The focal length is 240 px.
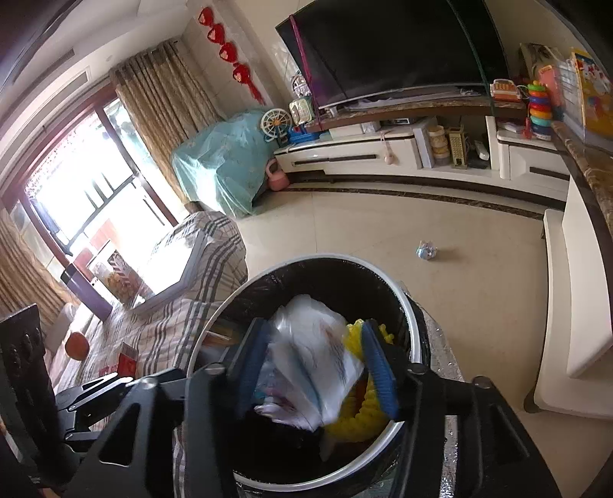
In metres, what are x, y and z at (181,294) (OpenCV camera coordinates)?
(-0.203, 0.049, 0.327)

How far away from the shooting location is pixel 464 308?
1.958ft

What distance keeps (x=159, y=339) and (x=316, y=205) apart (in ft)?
4.244

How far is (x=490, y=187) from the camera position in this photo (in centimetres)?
81.4

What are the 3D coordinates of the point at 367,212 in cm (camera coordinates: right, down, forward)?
(28.8, -26.1, 117.3)

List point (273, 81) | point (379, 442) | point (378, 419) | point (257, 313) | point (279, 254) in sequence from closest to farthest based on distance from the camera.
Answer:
point (379, 442)
point (378, 419)
point (257, 313)
point (279, 254)
point (273, 81)

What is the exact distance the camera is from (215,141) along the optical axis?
5.782 feet

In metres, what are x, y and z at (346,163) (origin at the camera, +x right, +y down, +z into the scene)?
(0.211, -0.606, 1.341)

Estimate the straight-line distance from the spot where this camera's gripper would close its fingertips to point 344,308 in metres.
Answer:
0.101

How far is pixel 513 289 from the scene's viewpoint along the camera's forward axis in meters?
0.537

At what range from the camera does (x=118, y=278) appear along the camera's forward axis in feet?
1.441

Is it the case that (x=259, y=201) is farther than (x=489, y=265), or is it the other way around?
(x=259, y=201)

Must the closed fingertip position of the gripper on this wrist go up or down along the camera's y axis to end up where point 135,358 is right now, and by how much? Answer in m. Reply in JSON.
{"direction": "down", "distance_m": 0.108}

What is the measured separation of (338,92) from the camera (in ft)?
3.808

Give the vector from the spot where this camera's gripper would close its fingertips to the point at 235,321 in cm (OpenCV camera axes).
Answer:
(-8.2, 2.5, 10.6)

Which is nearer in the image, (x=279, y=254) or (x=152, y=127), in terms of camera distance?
(x=279, y=254)

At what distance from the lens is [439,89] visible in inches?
30.87

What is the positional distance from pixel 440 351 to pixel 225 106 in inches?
115.83

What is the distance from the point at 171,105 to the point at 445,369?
117.01 inches

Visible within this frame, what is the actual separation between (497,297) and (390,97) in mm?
1086

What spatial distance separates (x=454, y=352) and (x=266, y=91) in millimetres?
2125

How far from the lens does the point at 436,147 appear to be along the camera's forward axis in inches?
36.21

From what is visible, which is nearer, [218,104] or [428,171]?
[428,171]

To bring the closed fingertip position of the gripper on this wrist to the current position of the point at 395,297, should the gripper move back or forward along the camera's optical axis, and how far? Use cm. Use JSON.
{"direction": "forward", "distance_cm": 2.4}

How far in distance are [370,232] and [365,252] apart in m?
0.127

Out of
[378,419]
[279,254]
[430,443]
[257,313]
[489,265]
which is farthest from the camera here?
[279,254]

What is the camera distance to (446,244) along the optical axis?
31.42 inches
